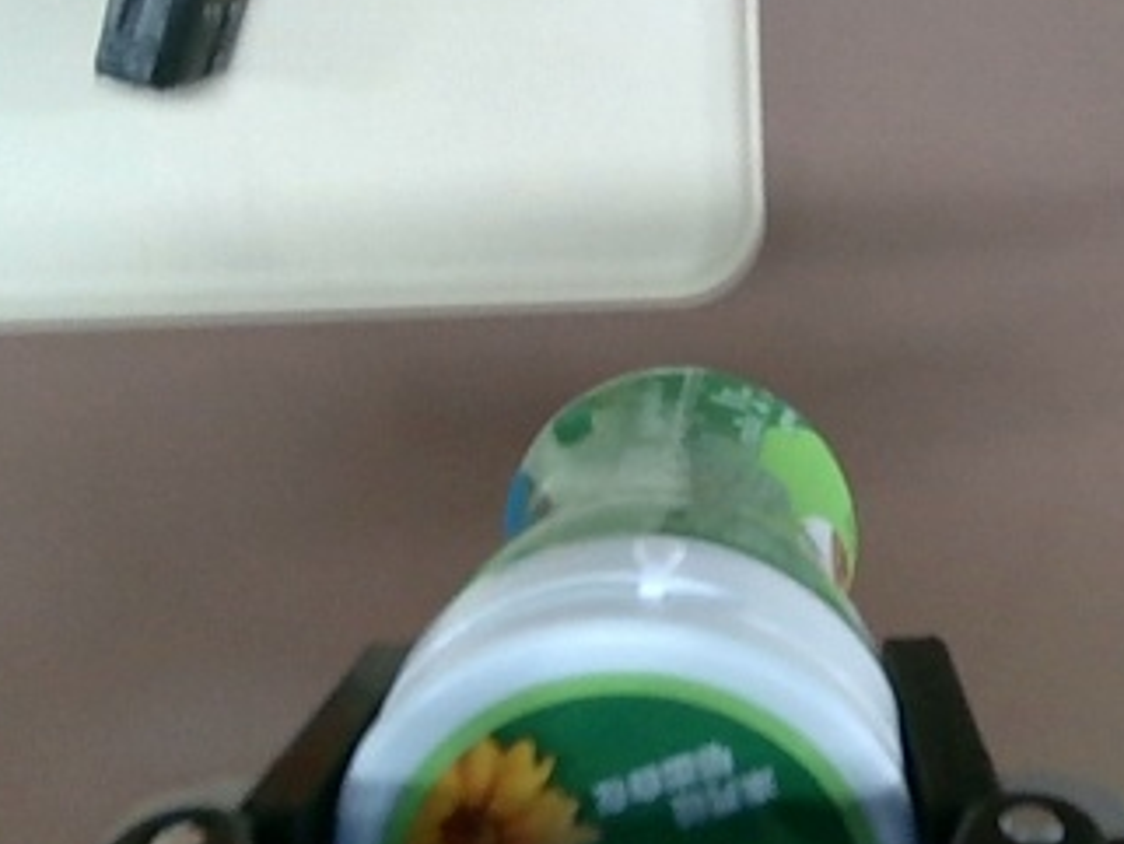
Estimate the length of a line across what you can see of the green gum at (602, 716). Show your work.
True size ≈ 4.6 cm
Endpoints: (379, 716), (898, 716)
Apparent size = 898 - 379 = 519 px
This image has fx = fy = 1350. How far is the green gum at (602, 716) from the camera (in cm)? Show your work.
Distance = focal length × true size / apparent size = 1350 × 4.6 / 519 = 12.0 cm
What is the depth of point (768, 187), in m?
0.504
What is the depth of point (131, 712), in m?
0.555
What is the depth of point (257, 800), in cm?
11.3
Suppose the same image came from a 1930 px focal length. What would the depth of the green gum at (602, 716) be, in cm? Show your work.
Distance = focal length × true size / apparent size = 1930 × 4.6 / 519 = 17.1 cm
